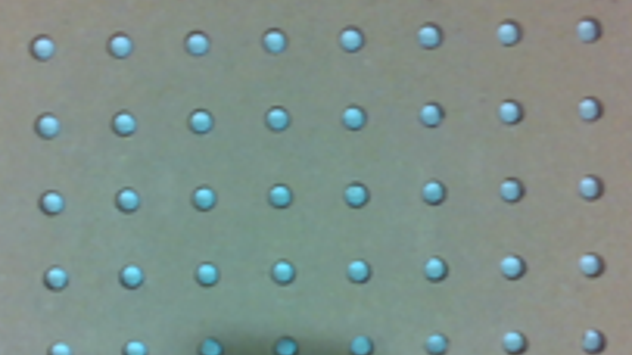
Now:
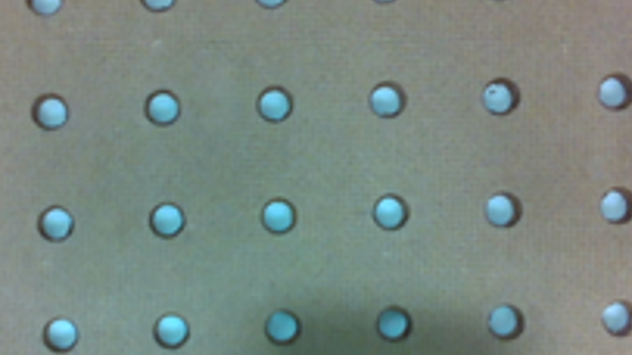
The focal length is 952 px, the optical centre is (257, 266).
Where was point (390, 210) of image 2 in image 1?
[283, 270]
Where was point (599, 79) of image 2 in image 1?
[422, 183]
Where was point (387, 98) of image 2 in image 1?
[280, 193]
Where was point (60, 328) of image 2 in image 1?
[59, 349]
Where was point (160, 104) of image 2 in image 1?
[126, 197]
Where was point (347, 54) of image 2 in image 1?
[253, 165]
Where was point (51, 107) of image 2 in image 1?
[52, 199]
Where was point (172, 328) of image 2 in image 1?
[136, 349]
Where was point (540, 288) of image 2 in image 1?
[384, 324]
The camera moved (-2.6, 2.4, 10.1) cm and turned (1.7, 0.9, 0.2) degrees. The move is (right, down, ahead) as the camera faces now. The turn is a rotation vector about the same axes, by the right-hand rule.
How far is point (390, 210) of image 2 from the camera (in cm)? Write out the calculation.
Match in image 1: (283, 270)
Lens distortion: small
Without the rotation = (283, 270) rotated by (-1.7, -0.9, -0.2) degrees = (268, 298)
Shift in x = 268 - 390 = -122 px
Pixels from centre = 268 - 257 = 11 px
Depth = (focal length * move right - pixels from centre * move ahead) / shift = (952 * (-2.6) - 11 * 10.1) / (-122) = (-2475.2 - 111.1) / (-122) = -2586.3 / (-122) = 21.2 cm
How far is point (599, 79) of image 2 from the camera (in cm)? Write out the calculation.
Match in image 1: (422, 183)
Lens distortion: small
Without the rotation = (422, 183) rotated by (-1.7, -0.9, -0.2) degrees = (406, 211)
Shift in x = 406 - 599 = -193 px
Pixels from centre = 406 - 257 = 149 px
Depth = (focal length * move right - pixels from centre * move ahead) / shift = (952 * (-2.6) - 149 * 10.1) / (-193) = (-2475.2 - 1504.9) / (-193) = -3980.1 / (-193) = 20.6 cm
